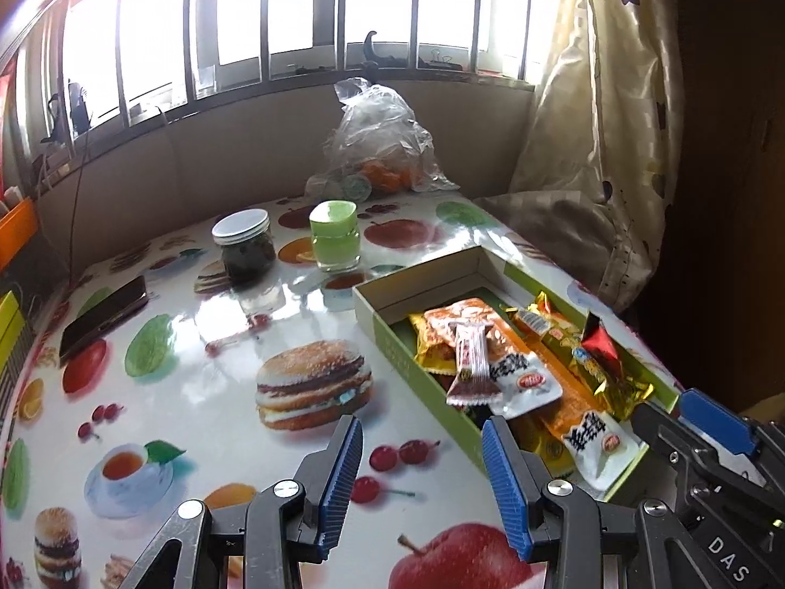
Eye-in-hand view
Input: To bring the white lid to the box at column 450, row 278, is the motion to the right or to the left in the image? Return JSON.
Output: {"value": "right"}
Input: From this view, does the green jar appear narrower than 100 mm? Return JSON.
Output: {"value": true}
